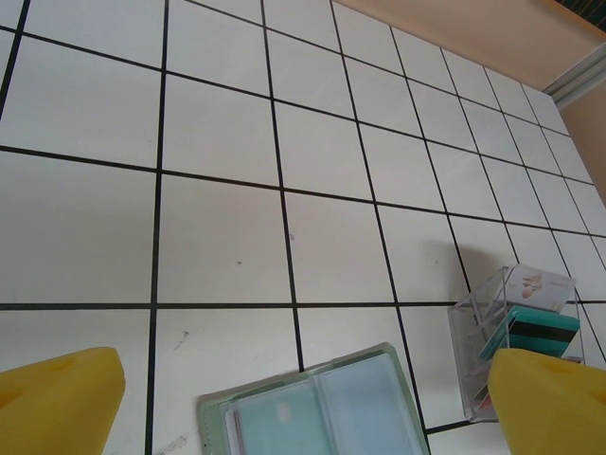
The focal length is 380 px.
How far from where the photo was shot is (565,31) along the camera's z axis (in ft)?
2.050

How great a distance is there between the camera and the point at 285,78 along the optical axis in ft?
1.243

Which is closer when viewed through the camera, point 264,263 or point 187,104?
point 264,263

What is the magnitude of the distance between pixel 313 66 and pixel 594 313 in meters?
0.456

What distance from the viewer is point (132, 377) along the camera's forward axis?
0.214 metres

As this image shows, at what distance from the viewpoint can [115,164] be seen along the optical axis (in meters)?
0.261

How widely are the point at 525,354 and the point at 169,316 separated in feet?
0.674

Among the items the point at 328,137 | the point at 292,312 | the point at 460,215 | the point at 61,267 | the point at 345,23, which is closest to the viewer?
the point at 61,267

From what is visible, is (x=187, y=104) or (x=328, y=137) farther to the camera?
(x=328, y=137)

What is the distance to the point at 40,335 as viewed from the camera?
0.202m

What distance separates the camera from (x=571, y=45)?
2.136ft

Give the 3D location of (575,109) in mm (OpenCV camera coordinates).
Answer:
(531, -233, 718)

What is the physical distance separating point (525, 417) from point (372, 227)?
27.3 cm

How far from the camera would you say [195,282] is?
0.253m

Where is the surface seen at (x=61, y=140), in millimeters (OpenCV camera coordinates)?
(-162, -60, 250)

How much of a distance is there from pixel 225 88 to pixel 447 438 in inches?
13.67

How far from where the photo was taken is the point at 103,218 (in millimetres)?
243
